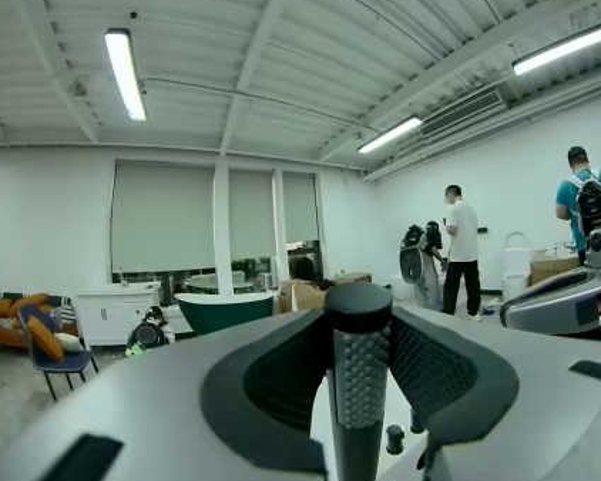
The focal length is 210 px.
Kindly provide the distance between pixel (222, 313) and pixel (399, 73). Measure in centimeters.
327 cm

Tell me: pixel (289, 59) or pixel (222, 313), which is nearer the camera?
pixel (289, 59)

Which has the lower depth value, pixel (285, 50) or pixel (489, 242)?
pixel (285, 50)

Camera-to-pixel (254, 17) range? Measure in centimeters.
111 cm

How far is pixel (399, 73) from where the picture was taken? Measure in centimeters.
164 cm

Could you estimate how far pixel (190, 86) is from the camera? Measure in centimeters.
160 cm

